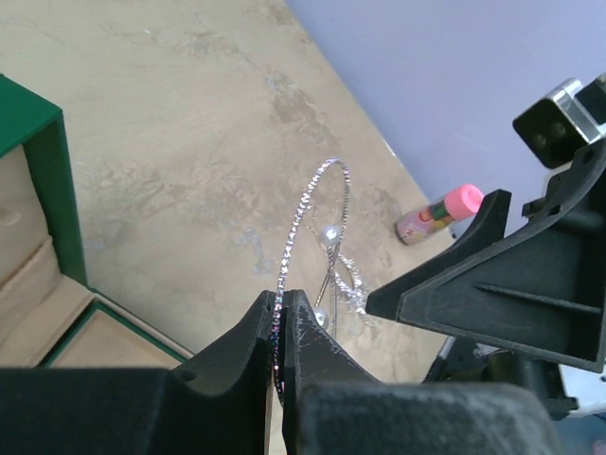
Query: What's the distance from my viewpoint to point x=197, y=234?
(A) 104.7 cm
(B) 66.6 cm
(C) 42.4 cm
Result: (C)
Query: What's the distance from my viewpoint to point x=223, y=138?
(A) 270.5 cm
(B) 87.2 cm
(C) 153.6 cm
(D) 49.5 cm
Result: (D)
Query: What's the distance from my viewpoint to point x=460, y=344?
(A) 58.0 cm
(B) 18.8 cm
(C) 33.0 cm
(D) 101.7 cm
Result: (A)
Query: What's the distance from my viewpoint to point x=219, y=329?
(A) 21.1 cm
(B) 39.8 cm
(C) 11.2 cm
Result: (B)
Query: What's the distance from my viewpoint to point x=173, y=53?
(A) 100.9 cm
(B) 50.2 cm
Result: (B)
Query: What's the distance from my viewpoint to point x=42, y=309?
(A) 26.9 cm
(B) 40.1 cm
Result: (A)
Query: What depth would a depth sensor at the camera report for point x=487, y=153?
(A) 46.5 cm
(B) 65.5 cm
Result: (B)
